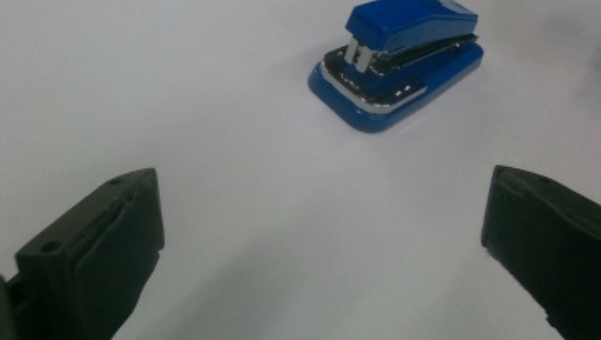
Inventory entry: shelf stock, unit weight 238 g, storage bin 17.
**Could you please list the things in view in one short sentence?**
There is a blue stapler, a pale flat surface and two dark gripper fingers.

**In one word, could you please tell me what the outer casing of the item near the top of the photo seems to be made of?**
Plastic

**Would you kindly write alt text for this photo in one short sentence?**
A blue stapler rests on a pale surface, with two dark gripper fingers at the lower left and right edges.

**distance from camera to pixel column 218, row 14?**
0.243 metres

**Estimate how far from the lens the stapler at column 395, row 60 is.**
0.204 metres

**depth from camera for pixel column 165, row 129**
0.175 metres

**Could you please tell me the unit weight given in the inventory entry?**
238 g

